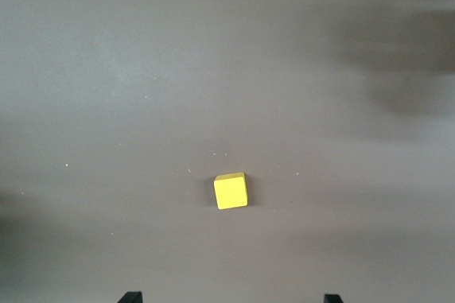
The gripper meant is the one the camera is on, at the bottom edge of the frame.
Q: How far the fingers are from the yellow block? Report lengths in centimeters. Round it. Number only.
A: 35
